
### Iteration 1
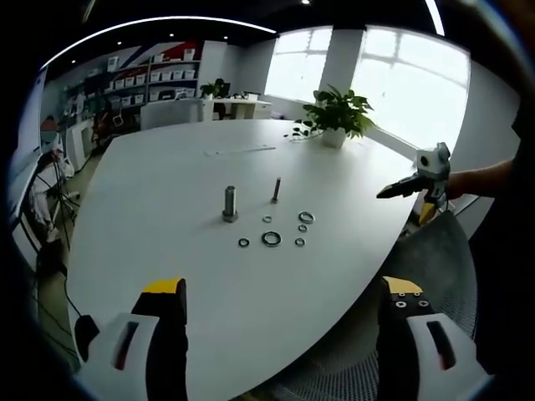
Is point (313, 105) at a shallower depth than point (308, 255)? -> No.

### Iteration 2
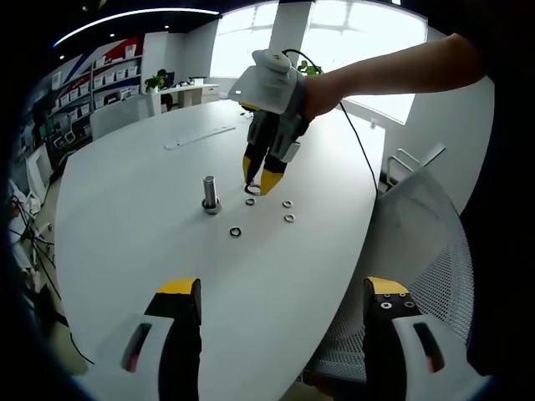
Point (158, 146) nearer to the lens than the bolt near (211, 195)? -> No.

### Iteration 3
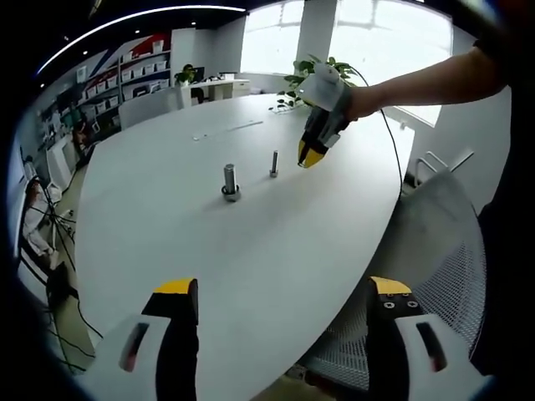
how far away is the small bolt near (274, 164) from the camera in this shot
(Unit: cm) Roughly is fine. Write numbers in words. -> Thirty-seven centimetres.
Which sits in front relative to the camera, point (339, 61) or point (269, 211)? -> Point (269, 211).
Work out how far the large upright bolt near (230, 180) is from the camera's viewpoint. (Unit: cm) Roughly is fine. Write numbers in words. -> Twenty-nine centimetres.
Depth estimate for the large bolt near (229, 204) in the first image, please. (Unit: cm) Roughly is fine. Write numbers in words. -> Thirty-one centimetres.
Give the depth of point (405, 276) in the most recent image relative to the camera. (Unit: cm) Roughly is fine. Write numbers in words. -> Twenty-two centimetres.
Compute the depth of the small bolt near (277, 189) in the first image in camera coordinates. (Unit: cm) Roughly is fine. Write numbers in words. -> Thirty-nine centimetres.
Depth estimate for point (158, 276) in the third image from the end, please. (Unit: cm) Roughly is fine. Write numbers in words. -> Twenty centimetres.
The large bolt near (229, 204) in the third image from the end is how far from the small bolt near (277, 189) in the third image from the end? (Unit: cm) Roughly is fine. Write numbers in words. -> Twelve centimetres.
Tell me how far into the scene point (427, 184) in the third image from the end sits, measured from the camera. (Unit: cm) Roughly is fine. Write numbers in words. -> Twenty-nine centimetres.
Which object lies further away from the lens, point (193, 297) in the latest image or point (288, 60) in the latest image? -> Point (288, 60) in the latest image.
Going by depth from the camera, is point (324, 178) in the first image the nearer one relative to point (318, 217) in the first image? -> No.
